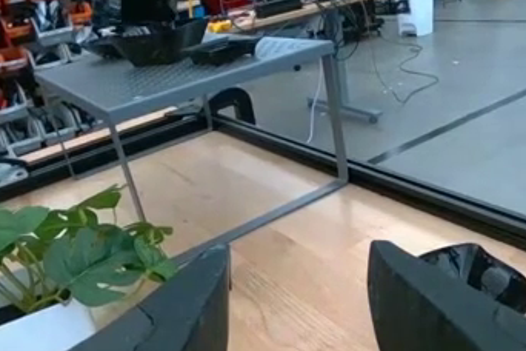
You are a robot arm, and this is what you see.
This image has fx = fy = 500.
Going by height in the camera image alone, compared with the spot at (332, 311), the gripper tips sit higher.
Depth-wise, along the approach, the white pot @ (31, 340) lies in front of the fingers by 0.171m.
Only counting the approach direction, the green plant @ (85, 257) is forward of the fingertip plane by 0.168m.
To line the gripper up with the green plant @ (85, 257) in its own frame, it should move 0.108m left and 0.096m down.
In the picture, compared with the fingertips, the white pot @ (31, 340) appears lower.
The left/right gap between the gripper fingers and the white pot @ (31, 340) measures 0.152m left.
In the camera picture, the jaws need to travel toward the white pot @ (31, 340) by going down.
